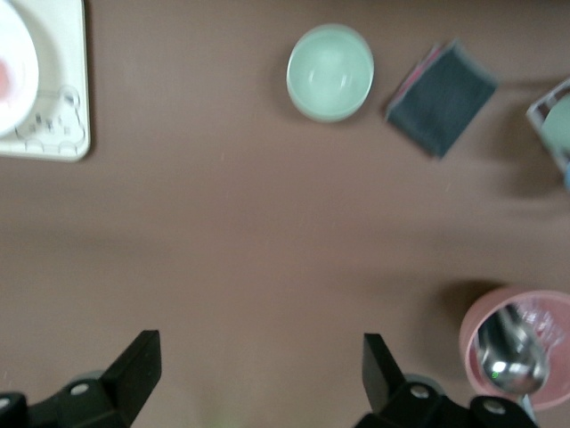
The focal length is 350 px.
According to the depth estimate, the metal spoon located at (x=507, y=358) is 53.5 cm from the camera.
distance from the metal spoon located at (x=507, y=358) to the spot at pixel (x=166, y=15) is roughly 74.5 cm
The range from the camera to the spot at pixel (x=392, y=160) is 55.1 cm.
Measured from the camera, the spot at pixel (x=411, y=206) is 56.5 cm away.
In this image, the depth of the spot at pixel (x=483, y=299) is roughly 55.2 cm.
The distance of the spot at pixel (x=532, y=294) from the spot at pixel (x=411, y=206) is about 21.4 cm.
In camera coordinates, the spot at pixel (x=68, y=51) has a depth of 52.9 cm.
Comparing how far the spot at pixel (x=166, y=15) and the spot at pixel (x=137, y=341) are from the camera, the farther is the spot at pixel (x=166, y=15).
